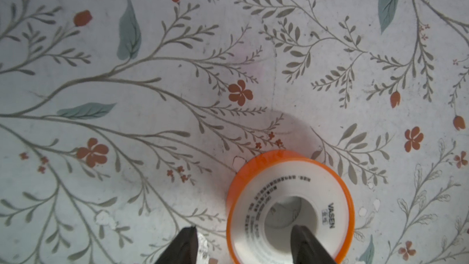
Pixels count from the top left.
In the wrist camera image, what side-to-side and up-down translation aligns the tool tip with the orange spool at (279, 173)? Tell me briefly.
=> Move the gripper 1.5 cm to the right and 2.2 cm up.
How far in the gripper's pointing direction does the orange spool at (279, 173) lie beyond the fingertips? Tell me briefly.
=> It's 1.8 cm.
